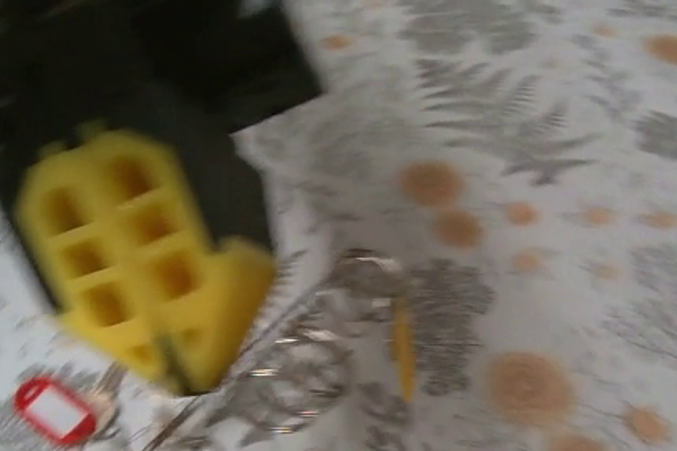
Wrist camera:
Q: will need to grip the red tag, how wide is it
A: 25 mm.
Q: From this vantage point, how far off is the red tag?
A: 287 mm.
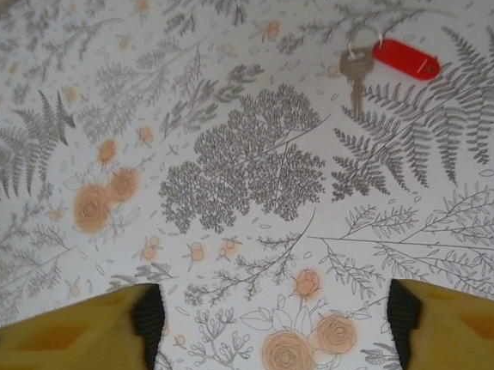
Q: From this vantage point, how far off is the key?
A: 253 mm.
